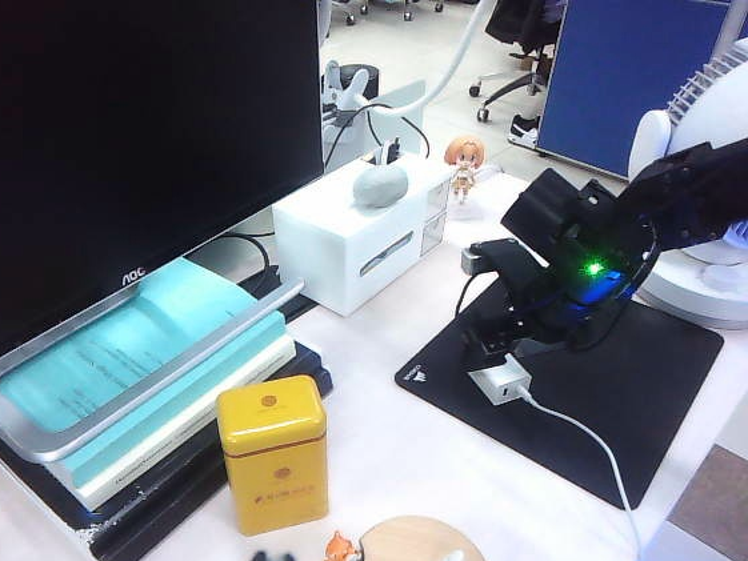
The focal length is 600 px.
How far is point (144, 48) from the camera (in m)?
0.455
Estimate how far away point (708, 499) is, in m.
1.416
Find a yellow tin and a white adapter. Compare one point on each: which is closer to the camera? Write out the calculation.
Yellow tin: at (272, 423), depth ~ 47.2 cm
White adapter: at (500, 383), depth ~ 64.1 cm
Compare the depths: 47.2 < 64.1
Answer: yellow tin
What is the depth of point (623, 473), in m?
0.587
